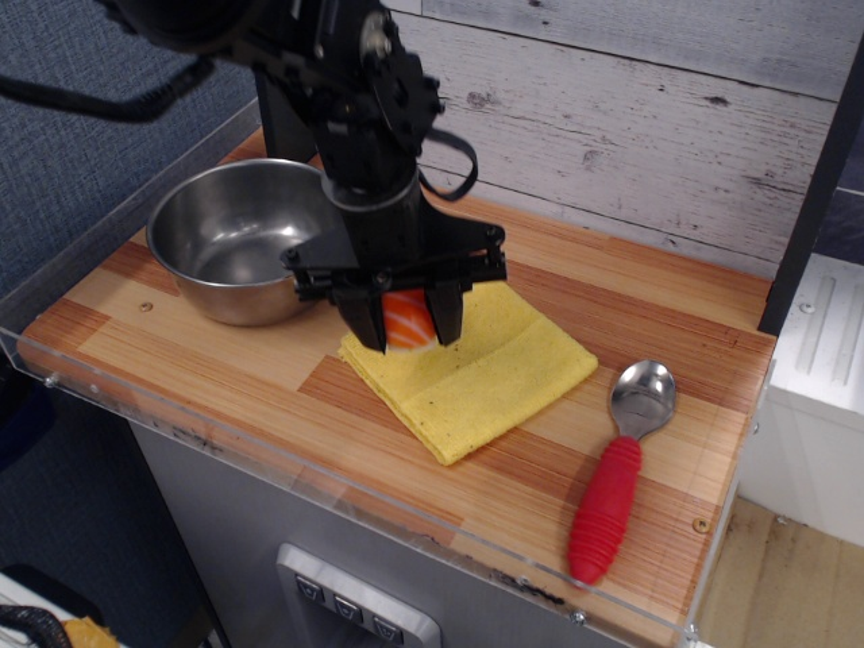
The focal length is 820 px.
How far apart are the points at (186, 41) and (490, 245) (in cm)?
18.2
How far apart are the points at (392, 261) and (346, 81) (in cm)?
11.0
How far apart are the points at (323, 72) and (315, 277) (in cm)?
15.1
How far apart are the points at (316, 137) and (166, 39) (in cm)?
10.4
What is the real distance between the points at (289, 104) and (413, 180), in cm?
5.7
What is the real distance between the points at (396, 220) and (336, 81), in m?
0.090
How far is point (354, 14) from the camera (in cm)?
26.3
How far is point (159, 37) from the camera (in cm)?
21.6
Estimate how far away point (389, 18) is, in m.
0.287
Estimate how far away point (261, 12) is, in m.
0.229
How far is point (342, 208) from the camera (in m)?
0.333
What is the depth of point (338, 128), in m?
0.308
